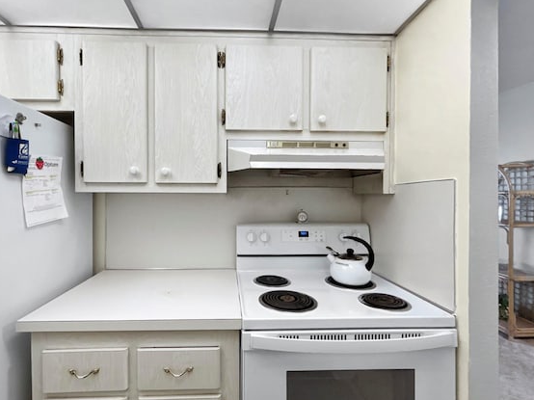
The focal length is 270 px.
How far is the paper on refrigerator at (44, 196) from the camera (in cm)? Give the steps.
Opposite edges: (39, 155), (46, 223)
Real size ≈ 29.5 cm
Size in the image = √((46 − 39)² + (223 − 155)²) = 68 px
Depth = focal length × real size ÷ size in the image = 270 × 29.5 ÷ 68 = 117.1 cm
